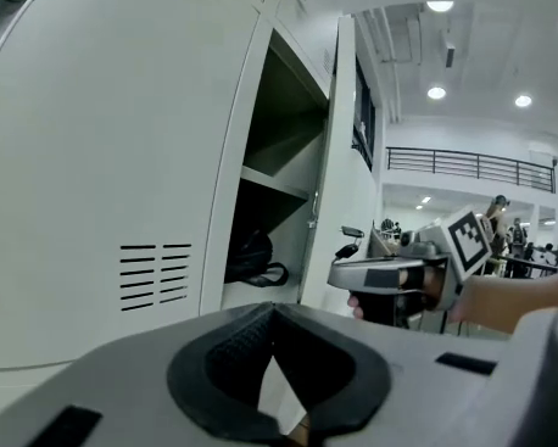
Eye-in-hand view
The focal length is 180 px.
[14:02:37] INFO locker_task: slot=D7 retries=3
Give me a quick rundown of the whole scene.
A wrist or hand-held camera looks up at pale metal cabinets, one with its door open and a black item on a shelf inside. On the right, a hand holds another gripper device with a black-and-white marker on it. Behind that is a bright, high-ceilinged room with a railed upper level and people in the distance.
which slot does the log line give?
D7
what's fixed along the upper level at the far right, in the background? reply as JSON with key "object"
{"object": "railing"}
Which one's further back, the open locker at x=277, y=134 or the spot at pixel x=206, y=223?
The open locker at x=277, y=134.
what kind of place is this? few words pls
Large indoor room with metal lockers
